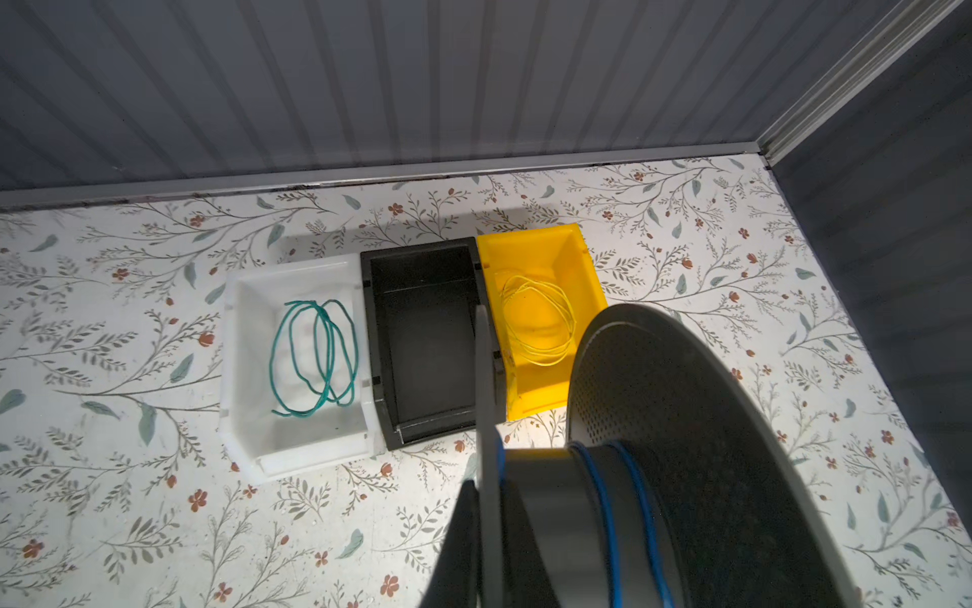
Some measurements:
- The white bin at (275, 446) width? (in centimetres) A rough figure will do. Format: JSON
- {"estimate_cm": 12}
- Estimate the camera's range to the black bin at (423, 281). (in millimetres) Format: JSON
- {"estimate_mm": 414}
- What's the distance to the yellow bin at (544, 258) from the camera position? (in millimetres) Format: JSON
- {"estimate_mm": 423}
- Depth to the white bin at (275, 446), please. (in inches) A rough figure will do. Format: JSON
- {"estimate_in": 13}
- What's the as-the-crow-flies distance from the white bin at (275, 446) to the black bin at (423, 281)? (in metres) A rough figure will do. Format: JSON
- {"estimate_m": 0.22}
